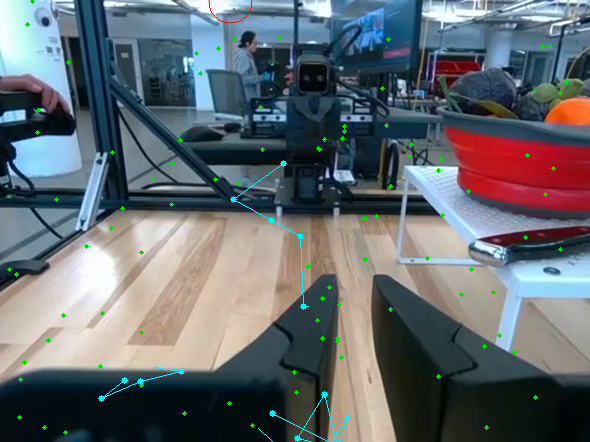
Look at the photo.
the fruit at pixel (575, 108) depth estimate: 292 mm
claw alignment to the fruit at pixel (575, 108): 179 mm to the right / 32 mm up
